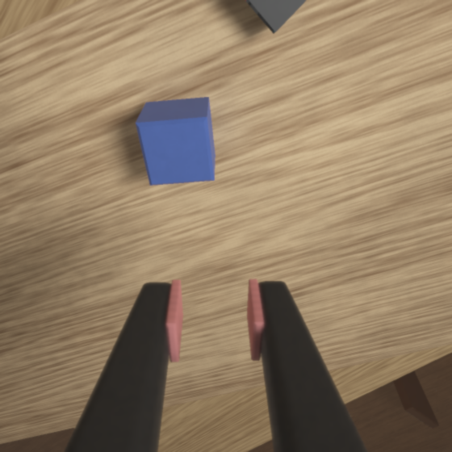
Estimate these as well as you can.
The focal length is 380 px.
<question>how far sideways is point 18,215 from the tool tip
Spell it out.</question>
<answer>Left: four inches</answer>
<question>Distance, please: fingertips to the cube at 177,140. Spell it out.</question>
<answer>Three inches</answer>
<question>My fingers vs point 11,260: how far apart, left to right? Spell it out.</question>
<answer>Left: five inches</answer>
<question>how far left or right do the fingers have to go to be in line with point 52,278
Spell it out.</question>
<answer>Left: four inches</answer>
